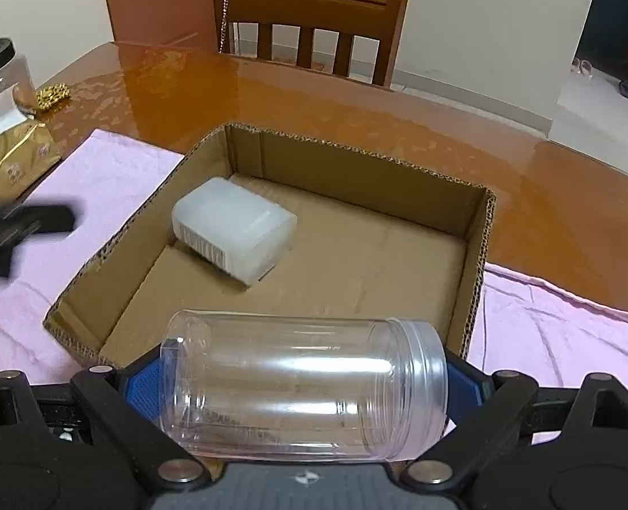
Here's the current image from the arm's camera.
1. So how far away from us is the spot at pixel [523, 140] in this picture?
The spot at pixel [523, 140] is at a depth of 51.4 centimeters.
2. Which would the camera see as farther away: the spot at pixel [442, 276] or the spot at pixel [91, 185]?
Measured from the camera, the farther of the spot at pixel [442, 276] and the spot at pixel [91, 185] is the spot at pixel [91, 185].
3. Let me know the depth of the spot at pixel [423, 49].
The distance from the camera to the spot at pixel [423, 49] is 189.4 centimeters.
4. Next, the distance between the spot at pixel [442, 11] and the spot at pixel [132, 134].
distance from the spot at pixel [442, 11] to the spot at pixel [132, 134] is roughly 178.1 centimeters
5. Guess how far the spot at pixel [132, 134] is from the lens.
The z-distance from the camera to the spot at pixel [132, 134] is 49.1 centimeters.
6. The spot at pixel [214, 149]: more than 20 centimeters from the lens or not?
Yes.
